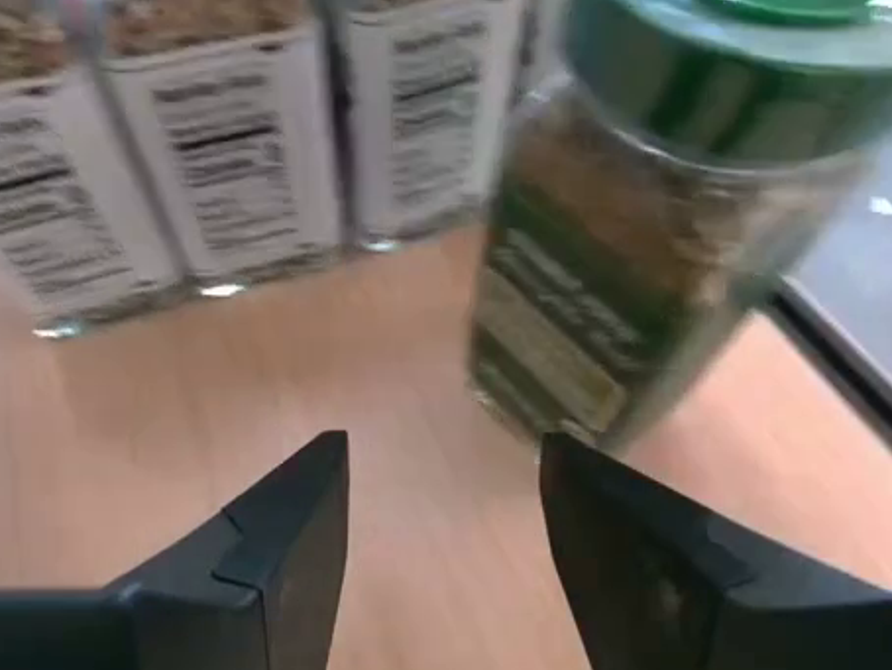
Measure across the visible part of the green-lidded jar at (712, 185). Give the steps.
True size: about 4.3 cm
Edges: (569, 73), (801, 255)
Size in pixels = sqrt((801 - 569)^2 + (255 - 73)^2) = 295 px
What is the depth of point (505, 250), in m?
0.112
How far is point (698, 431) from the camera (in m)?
0.157
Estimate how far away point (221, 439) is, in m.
0.159
